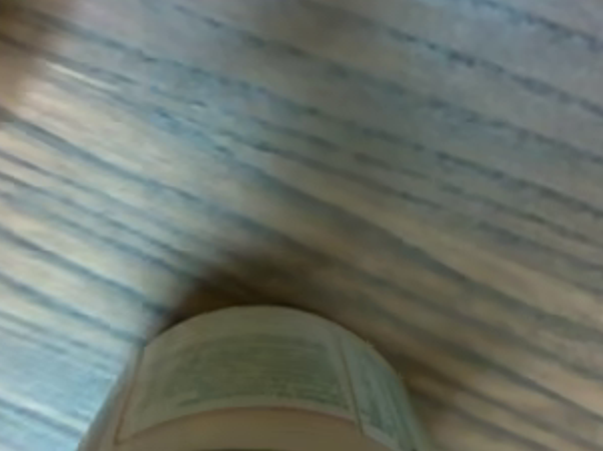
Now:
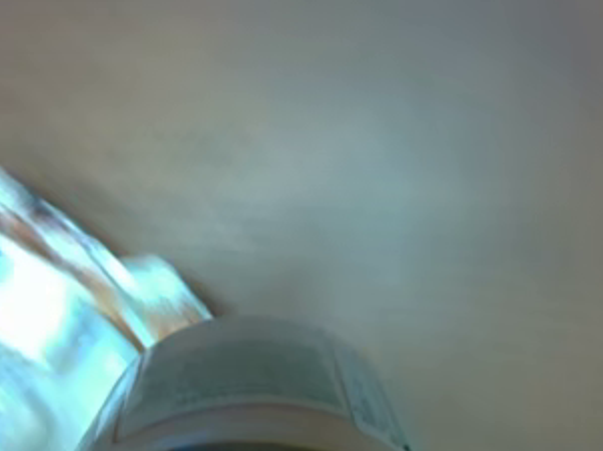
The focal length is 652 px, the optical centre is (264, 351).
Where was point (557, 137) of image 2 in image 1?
out of view
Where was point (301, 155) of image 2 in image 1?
out of view
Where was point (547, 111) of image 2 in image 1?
out of view
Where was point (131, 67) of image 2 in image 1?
out of view
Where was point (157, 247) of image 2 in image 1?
out of view
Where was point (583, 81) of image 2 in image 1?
out of view
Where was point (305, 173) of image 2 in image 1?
out of view
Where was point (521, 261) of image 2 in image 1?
out of view
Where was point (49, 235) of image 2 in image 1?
out of view
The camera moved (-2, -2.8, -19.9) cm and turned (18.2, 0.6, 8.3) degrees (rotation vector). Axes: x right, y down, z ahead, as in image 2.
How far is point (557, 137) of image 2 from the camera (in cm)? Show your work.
Same point in image 1: out of view, so can't triangulate
Depth by eye ≈ 31.2 cm
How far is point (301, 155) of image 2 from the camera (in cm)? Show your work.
Same point in image 1: out of view, so can't triangulate
Depth by eye ≈ 31.5 cm
